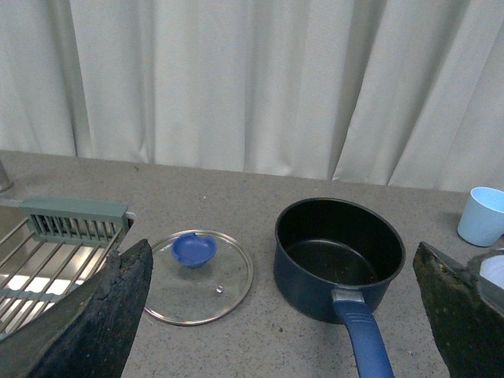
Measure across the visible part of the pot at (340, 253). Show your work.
Real size ≈ 13.9 cm
Edge pixels: (275, 281), (384, 291)
Apparent size = √((384 - 275)² + (291 - 281)²) = 109 px
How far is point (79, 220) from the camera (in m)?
0.588
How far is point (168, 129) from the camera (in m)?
0.676
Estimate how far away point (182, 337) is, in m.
0.376
